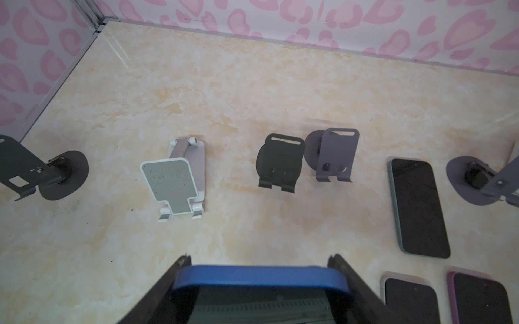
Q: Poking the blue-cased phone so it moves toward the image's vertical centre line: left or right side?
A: right
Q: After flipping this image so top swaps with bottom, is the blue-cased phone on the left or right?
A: right
